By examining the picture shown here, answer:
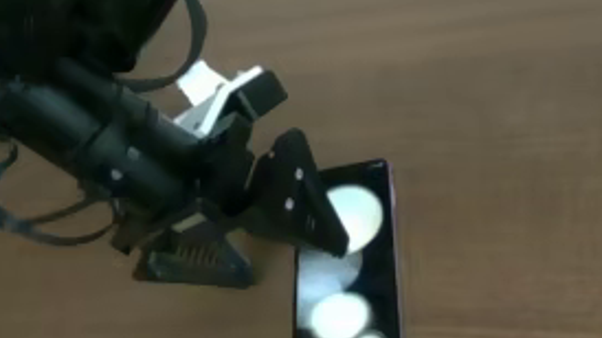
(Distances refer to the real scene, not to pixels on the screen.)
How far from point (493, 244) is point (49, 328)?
0.329m

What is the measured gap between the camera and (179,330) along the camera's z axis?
50.3cm

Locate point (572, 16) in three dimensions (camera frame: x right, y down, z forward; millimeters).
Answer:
(219, -123, 560)

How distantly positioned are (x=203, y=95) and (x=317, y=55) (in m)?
0.177

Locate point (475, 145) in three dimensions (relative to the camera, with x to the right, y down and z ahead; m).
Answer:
(0.128, -0.017, 0.514)

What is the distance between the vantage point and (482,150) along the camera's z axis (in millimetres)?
509

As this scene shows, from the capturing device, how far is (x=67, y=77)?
0.368m

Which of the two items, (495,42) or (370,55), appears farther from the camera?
(370,55)

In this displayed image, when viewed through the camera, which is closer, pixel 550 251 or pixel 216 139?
pixel 216 139

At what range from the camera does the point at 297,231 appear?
15.57 inches

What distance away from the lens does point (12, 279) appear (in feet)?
1.919

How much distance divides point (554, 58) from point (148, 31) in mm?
310

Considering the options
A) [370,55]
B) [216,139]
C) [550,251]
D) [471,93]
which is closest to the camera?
[216,139]

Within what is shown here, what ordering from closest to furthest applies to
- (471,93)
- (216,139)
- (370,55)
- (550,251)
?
(216,139) < (550,251) < (471,93) < (370,55)

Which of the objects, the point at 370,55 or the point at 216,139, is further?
the point at 370,55

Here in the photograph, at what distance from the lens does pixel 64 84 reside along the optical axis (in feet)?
1.207

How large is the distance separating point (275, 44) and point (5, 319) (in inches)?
12.61

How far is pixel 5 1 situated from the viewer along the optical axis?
1.051 feet

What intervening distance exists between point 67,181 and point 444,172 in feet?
1.087

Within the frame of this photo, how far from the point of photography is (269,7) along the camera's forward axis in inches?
27.34

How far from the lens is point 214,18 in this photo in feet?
2.336

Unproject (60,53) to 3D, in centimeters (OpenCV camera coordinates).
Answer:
(-11.6, -5.6, 35.6)

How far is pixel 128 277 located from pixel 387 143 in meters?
0.220
